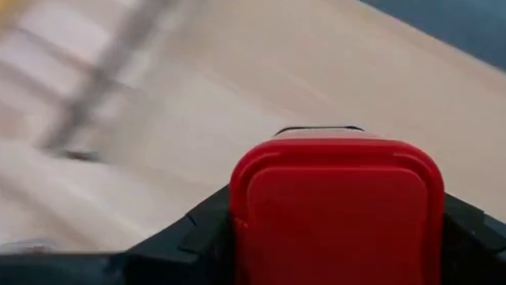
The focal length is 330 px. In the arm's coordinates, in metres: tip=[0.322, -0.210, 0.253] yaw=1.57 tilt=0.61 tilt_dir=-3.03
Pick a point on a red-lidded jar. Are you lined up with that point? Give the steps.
Red-lidded jar: pixel (336, 220)
Where the gripper would land if it went straight down: (326, 192)
Offset right in the picture ≈ 0.001 m
Offset up in the picture ≈ -0.009 m
Picture right, in the arm's axes = (cos(yaw), sin(yaw)) = (cos(1.57), sin(1.57)) = (0.001, 1.000)
Picture up, in the arm's axes = (-sin(yaw), cos(yaw)) = (-1.000, 0.001)
Move = offset right × picture right + offset up × picture up = 0.001 × (0.001, 1.000) + (-0.009) × (-1.000, 0.001) = (0.009, 0.001) m
Target = tip + move = (0.322, -0.210) + (0.009, 0.001) = (0.331, -0.209) m
Length of the move = √(0.009² + 0.001²) = 0.009 m
Lined up (within 0.02 m)? 0.009 < 0.02, so yes
